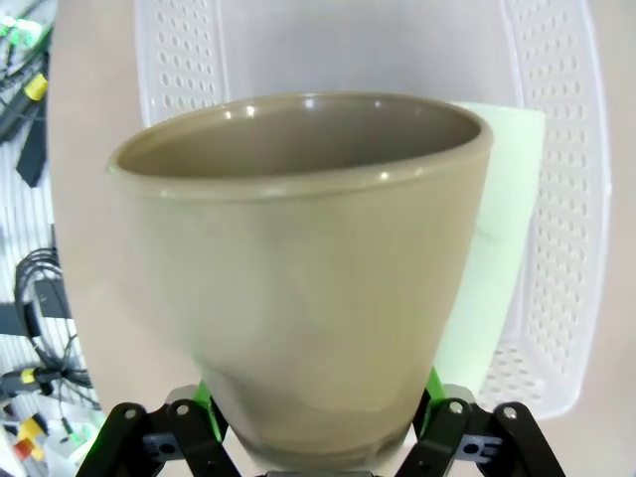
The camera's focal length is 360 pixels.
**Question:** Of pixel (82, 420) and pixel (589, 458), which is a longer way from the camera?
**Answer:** I'd go with pixel (82, 420).

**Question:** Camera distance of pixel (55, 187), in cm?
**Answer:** Pixel (55, 187) sits about 26.1 cm away.

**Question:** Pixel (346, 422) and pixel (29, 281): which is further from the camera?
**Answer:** Pixel (29, 281), by depth.

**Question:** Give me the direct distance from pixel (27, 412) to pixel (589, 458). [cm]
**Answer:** It's about 95.9 cm.

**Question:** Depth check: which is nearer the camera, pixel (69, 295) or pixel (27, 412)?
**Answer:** Going with pixel (69, 295).

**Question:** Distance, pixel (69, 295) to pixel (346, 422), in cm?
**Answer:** Around 31.4 cm, point to point.

